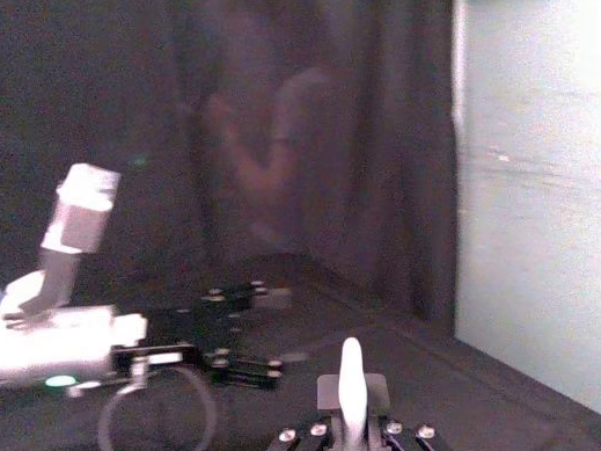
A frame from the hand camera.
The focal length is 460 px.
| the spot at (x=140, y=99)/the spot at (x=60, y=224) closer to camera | spot at (x=60, y=224) |
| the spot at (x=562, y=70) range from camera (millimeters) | 678 |
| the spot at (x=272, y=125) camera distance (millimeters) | 831 |
